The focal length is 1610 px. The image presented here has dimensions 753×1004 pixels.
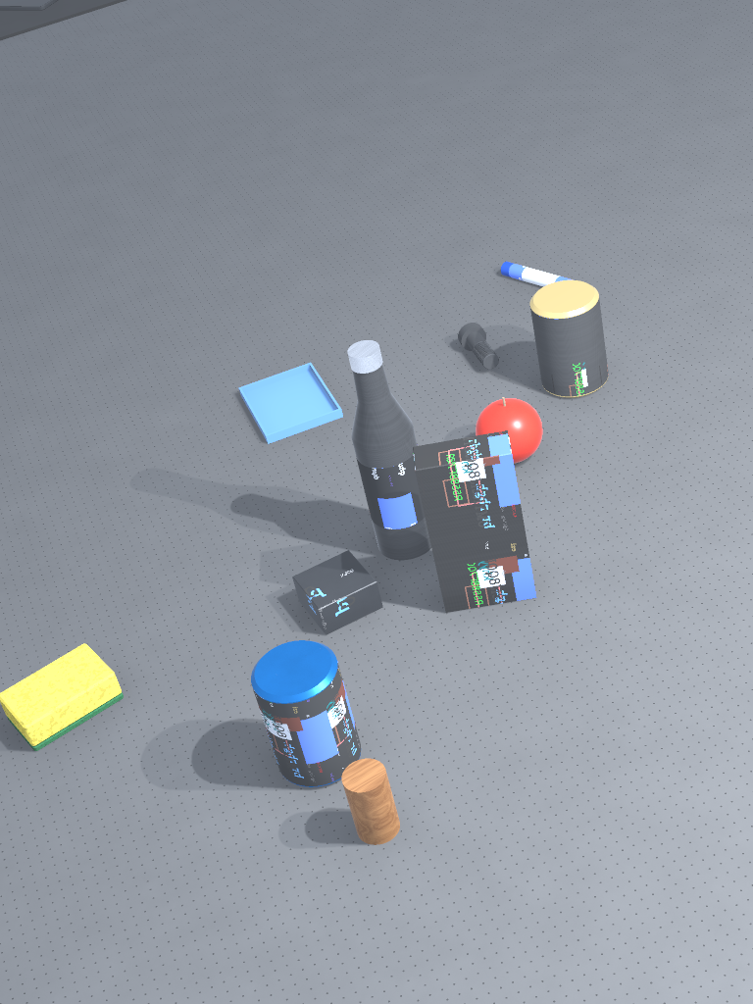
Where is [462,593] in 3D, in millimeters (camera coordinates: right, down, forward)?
(80, 86, 1507)

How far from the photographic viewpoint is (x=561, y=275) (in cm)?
197.2

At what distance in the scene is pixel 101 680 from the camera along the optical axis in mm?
1488

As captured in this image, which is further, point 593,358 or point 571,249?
point 571,249

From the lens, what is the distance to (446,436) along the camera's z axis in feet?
5.73

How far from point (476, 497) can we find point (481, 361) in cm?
41.5

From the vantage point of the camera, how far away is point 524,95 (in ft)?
7.88

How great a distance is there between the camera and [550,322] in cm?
170.2

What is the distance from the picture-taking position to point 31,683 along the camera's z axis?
1502 mm

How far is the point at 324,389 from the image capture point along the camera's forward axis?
186.2cm

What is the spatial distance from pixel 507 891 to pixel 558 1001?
10.8 cm

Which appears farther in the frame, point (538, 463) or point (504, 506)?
point (538, 463)

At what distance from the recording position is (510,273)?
1977 mm

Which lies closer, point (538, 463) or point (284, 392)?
point (538, 463)

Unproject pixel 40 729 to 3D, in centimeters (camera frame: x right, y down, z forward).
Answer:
(-30.7, 20.8, 146.8)

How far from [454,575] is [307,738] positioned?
9.50 inches

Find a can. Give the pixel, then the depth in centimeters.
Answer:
[306, 712], 131.8 centimeters

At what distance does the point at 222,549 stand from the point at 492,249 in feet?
2.04

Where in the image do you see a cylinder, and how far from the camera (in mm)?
(371, 801), 1282 mm
